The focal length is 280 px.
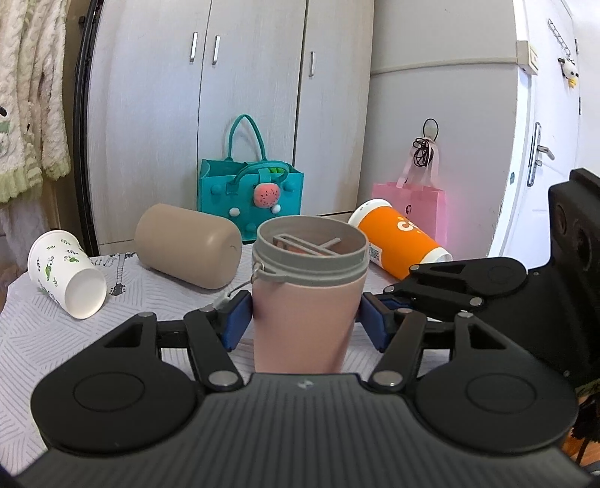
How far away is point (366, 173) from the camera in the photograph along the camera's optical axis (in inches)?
47.50

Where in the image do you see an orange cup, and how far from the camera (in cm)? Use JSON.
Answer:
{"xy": [397, 238], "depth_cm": 32.6}

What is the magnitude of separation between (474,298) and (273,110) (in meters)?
0.897

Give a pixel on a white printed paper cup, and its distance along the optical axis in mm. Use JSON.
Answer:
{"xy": [67, 277], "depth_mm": 170}

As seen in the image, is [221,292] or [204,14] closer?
[221,292]

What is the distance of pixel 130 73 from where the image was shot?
58.8 cm

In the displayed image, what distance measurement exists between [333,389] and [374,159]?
3.905 feet

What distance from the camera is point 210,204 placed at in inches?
27.28

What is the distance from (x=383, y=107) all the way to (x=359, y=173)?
31.5cm

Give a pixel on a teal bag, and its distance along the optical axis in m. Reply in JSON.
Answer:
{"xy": [251, 195], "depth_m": 0.726}

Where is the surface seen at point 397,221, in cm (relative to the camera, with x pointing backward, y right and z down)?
(-34.5, 12.0, -1.2)

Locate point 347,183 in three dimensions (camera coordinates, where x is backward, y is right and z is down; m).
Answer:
(-1.181, 0.190, -0.203)

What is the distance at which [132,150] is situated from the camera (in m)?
0.679

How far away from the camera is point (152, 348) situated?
0.068 metres

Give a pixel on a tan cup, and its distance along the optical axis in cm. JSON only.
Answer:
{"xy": [187, 246], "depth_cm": 24.9}

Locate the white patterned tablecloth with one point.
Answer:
(33, 330)

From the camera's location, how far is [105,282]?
0.698 ft

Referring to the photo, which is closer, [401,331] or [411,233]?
[401,331]

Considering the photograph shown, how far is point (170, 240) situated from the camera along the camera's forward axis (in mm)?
253

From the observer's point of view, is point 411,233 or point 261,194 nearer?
point 411,233

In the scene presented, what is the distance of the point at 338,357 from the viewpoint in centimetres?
14.0

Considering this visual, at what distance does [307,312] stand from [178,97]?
0.811 metres
